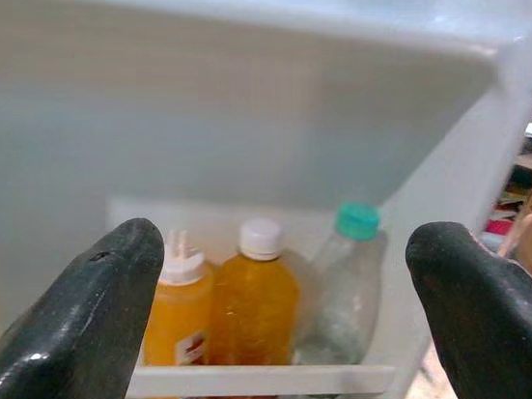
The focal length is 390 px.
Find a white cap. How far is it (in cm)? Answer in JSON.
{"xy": [261, 242], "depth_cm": 24.1}
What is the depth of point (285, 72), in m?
0.220
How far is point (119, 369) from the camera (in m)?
0.074
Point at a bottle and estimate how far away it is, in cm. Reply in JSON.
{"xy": [256, 290], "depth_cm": 25.5}
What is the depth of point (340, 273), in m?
0.285
